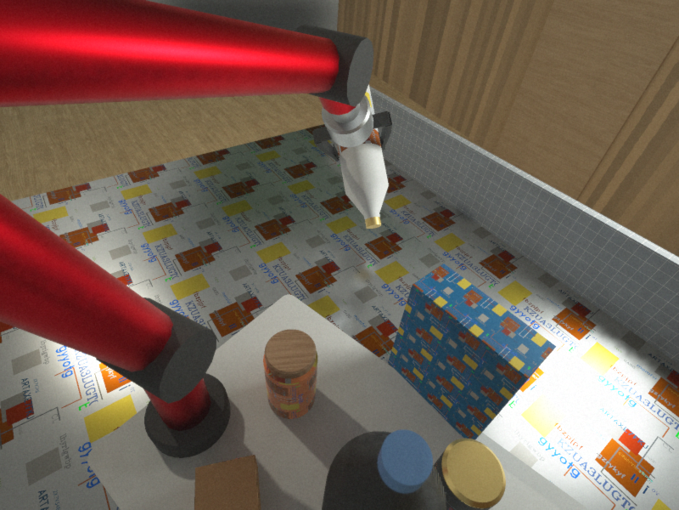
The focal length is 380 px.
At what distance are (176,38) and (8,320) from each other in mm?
208

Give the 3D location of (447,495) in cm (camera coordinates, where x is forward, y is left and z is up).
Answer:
(39.0, -11.2, -25.0)

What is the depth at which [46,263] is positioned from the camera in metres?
0.23

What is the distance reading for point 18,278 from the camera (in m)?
0.21

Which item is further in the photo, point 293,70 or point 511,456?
point 511,456

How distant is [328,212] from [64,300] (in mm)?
670

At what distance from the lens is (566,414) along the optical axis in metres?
0.57

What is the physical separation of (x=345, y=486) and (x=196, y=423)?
0.992 ft

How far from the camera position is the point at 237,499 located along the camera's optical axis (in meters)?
0.42

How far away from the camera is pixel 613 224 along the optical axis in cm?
66.6

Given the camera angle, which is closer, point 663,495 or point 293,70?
point 293,70

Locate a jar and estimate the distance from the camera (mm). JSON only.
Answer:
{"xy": [290, 373], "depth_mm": 447}

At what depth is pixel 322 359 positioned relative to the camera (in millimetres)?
606

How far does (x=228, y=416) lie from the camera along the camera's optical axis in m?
0.52

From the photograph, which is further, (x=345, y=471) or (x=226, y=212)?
(x=226, y=212)

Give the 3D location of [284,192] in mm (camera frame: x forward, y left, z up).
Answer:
(931, 135, 154)

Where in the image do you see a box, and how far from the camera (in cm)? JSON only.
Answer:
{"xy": [463, 350], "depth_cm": 45.5}

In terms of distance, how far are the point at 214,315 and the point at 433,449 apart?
0.41 meters

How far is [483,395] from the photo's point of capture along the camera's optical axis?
18.16 inches

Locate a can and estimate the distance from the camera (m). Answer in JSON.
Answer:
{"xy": [470, 476], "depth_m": 0.387}
